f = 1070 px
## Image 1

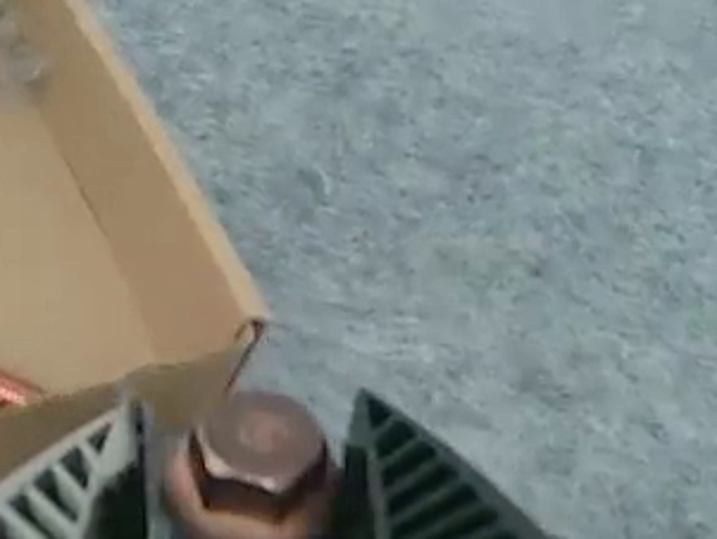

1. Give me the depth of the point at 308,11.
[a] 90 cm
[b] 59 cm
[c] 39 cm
c
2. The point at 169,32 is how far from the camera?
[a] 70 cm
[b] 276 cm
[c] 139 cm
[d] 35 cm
d
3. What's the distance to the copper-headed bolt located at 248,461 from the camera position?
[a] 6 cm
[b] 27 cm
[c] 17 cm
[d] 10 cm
d
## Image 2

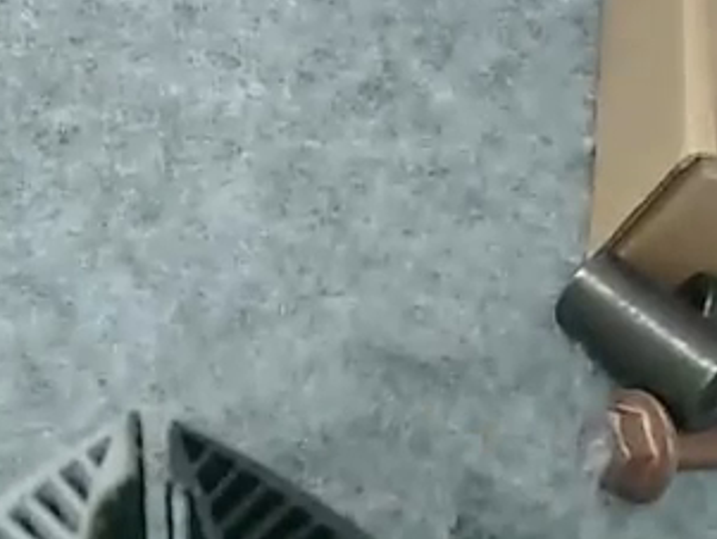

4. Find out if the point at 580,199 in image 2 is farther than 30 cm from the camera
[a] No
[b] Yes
a
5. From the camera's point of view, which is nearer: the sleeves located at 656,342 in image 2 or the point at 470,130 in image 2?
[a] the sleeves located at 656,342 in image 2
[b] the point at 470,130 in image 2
a
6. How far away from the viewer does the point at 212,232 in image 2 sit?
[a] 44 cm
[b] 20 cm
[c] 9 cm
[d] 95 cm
b
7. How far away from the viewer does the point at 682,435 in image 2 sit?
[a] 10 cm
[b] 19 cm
b
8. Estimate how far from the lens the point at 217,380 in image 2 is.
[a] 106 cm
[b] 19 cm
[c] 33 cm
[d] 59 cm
b
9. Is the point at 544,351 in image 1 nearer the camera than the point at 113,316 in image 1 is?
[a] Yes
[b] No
b
